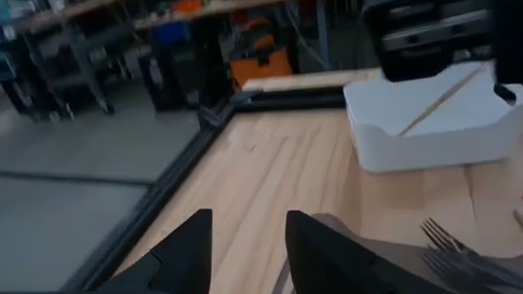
TCP approach distance the fork at (496,274) ... 166 mm
lateral correction for the fork at (496,274) ... right
Own-frame vertical end effector shift toward the fork at (496,274) ... down
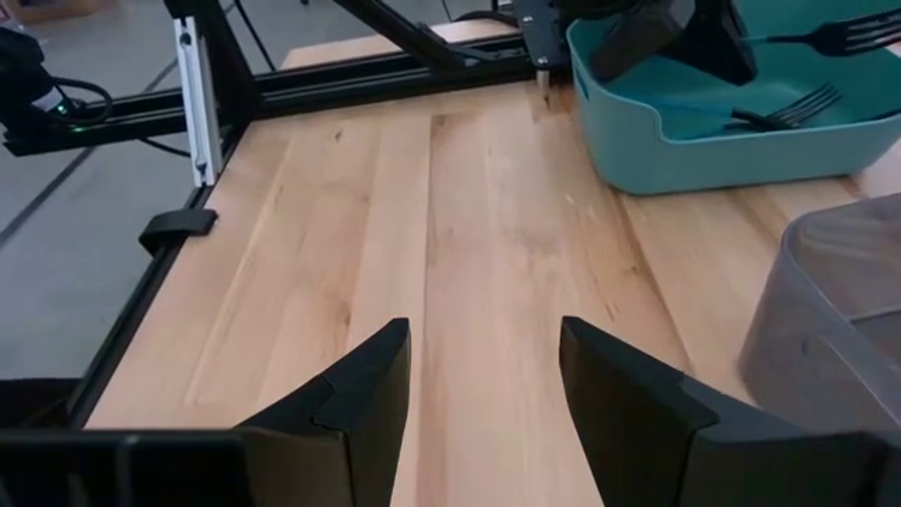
TCP approach distance the fork at (849,37) ... 248 mm
lateral correction for the fork at (849,37) ... right
Own-frame vertical end effector shift toward the fork at (849,37) ... up
